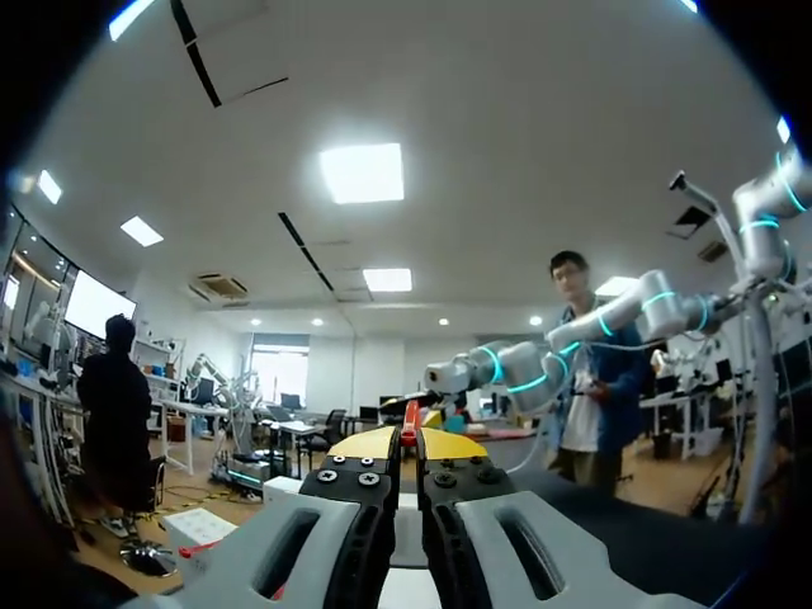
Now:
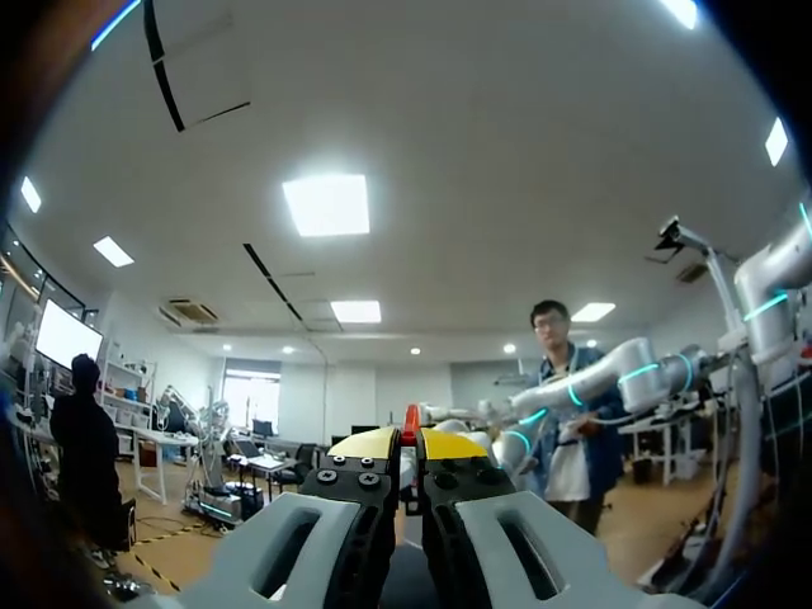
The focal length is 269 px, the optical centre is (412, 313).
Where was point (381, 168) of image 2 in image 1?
[414, 137]
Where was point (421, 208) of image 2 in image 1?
[453, 175]
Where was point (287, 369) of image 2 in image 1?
[315, 342]
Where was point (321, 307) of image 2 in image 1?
[353, 276]
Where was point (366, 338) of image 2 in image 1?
[396, 308]
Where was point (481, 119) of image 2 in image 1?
[506, 93]
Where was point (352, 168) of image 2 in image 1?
[384, 136]
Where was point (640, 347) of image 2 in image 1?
[658, 277]
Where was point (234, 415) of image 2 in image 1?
[261, 389]
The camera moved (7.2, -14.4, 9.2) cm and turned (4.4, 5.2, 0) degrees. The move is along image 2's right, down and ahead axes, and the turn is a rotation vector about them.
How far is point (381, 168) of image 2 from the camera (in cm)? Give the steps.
Match in image 1: (414, 137)
Lens distortion: too large to triangulate
Estimated depth ≈ 153.6 cm
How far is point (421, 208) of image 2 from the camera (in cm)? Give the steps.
Match in image 1: (453, 175)
Lens distortion: too large to triangulate
Estimated depth ≈ 189.4 cm
